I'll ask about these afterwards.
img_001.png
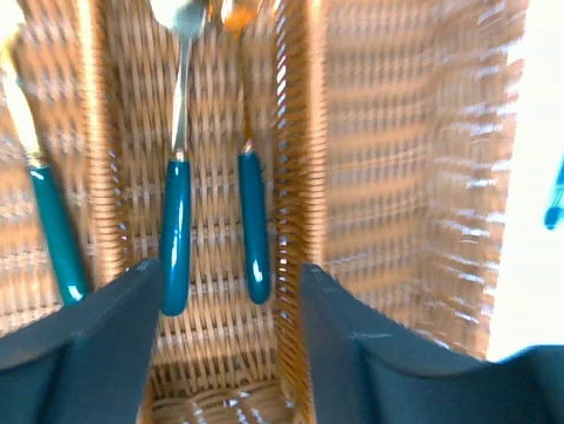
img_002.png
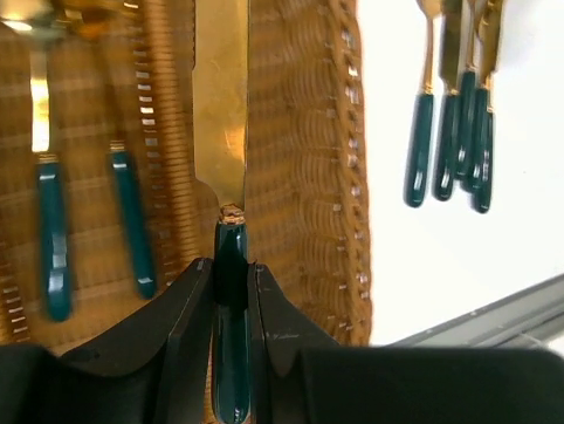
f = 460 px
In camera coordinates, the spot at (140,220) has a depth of 0.24 m.
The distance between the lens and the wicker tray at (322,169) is 0.27 m.
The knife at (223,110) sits 0.13 m from the camera.
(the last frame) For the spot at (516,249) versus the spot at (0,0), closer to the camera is the spot at (0,0).
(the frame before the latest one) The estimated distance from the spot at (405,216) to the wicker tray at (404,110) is 0.06 m.
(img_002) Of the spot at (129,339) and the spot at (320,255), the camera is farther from the spot at (320,255).
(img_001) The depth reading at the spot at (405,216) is 0.28 m.
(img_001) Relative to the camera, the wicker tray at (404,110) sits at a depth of 0.26 m.
